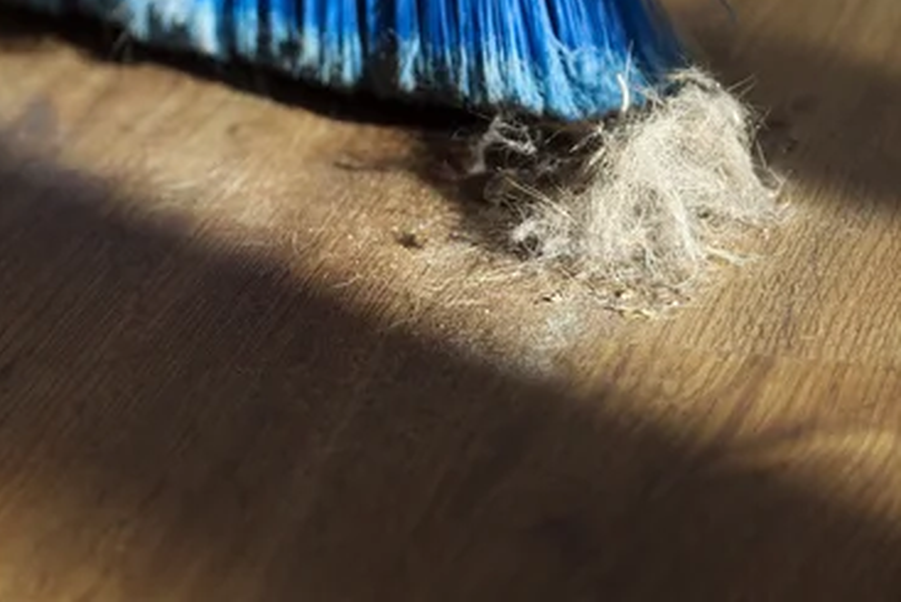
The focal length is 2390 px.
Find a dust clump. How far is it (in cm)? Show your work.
Pixel: (632, 195)
Edge pixels: (492, 210), (777, 178)
Size in pixels = √((777 - 492)² + (210 - 178)²) = 287 px
Actual size ≈ 8.6 cm
Distance from the camera = focal length · actual size / size in pixels = 2390 · 8.6 / 287 = 71.6 cm
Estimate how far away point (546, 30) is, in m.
0.746
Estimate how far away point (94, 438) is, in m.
0.647
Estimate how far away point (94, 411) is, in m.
0.656
